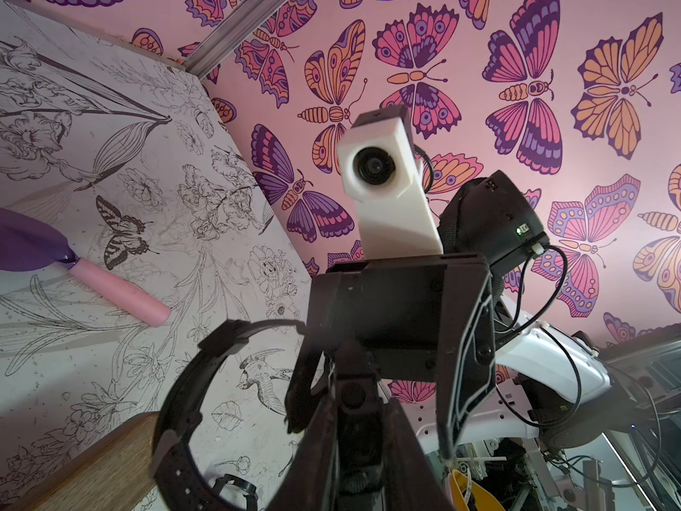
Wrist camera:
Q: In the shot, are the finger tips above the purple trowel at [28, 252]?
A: No.
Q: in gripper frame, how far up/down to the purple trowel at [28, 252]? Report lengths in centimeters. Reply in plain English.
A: You'd move 2.7 cm down.
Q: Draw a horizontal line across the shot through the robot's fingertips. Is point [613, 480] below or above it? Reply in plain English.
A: Point [613, 480] appears below the robot's fingertips in the shot.
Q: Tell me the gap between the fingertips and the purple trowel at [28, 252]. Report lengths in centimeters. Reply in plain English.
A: About 33.5 cm from the purple trowel at [28, 252].
